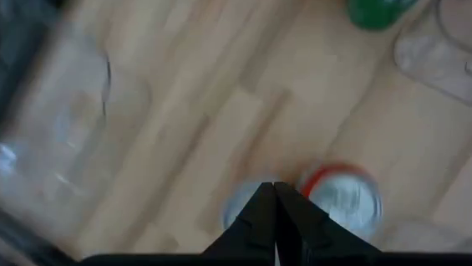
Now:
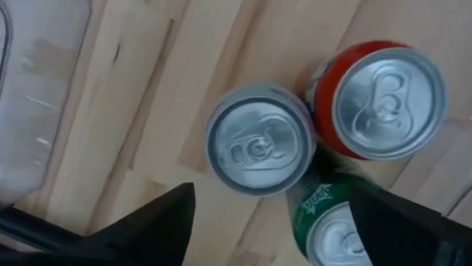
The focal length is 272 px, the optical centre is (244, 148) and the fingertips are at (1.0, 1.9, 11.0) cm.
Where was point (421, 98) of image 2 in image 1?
[367, 204]
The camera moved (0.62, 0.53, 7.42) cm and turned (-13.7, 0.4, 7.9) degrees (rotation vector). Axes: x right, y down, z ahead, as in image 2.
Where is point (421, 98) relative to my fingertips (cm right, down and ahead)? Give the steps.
In image 1: (367, 204)
Lens distortion: small
With the camera's turn undone = (367, 204) rotated by (13.7, -0.4, -7.9) degrees = (365, 121)
Parallax in x = 365 − 421 = -56 px
Pixels from centre = 365 − 244 = 121 px
Depth = (focal length × move right − pixels from centre × move ahead) / parallax = (272 × 0.62 − 121 × 7.42) / (-56) = (168.64 − 897.82) / (-56) = -729.18 / (-56) = 13.0 cm
Right of the camera = (x − centre x) × depth / focal length = (421 − 244) × 13.0 / 272 = 8.5 cm
Down from the camera = (y − centre y) × depth / focal length = (98 − 148) × 13.0 / 272 = -2.4 cm
Offset = (right, down, depth) − fingertips = (8.5, -2.4, 13.0) − (1.0, 1.9, 11.0) = (7.5, -4.3, 2.0) cm
Would closing now pinch that exact spot? no
